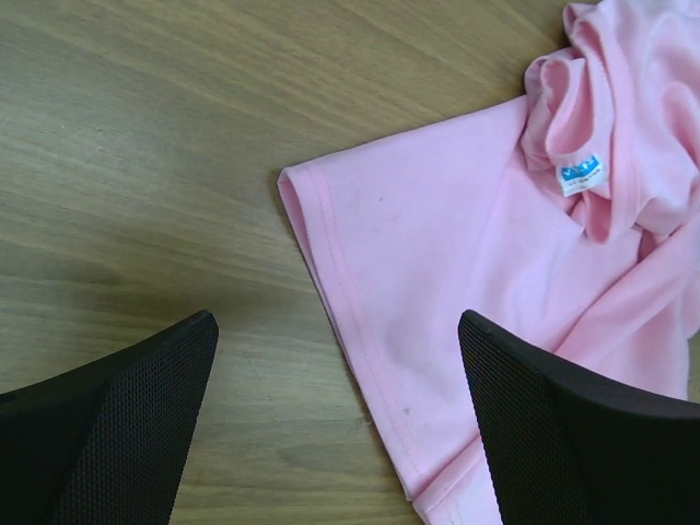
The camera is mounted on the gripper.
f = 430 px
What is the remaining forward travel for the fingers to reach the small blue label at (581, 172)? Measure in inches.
4.5

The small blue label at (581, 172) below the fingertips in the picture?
no

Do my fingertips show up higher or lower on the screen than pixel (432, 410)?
higher

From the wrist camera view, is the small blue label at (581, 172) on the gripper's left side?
no

